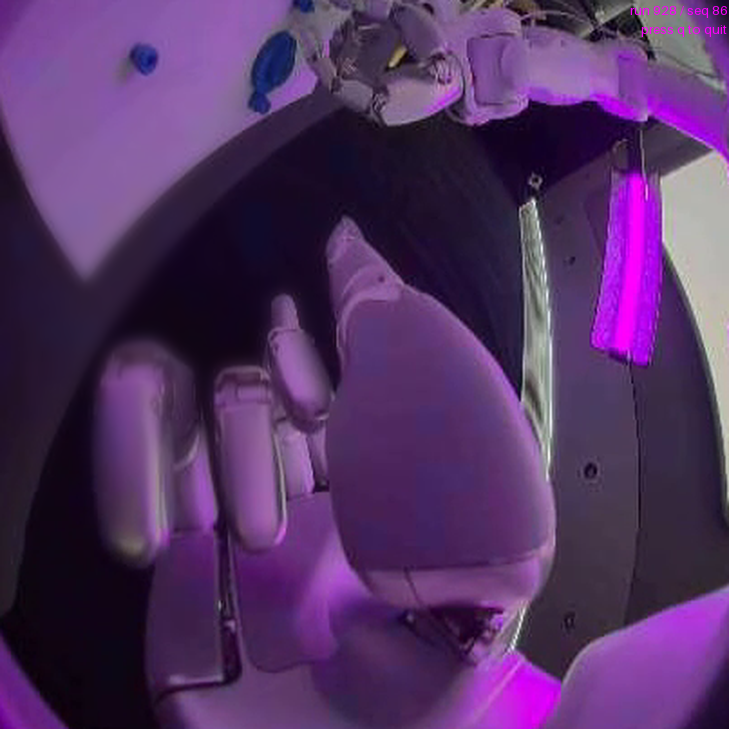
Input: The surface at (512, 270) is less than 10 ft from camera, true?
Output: yes
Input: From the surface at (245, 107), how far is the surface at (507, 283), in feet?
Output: 7.0
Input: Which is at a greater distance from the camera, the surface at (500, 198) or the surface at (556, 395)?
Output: surface at (500, 198)
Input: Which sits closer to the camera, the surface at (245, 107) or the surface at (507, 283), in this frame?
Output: surface at (245, 107)
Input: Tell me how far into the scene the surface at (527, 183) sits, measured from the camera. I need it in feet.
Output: 7.2
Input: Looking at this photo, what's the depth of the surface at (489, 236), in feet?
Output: 5.5
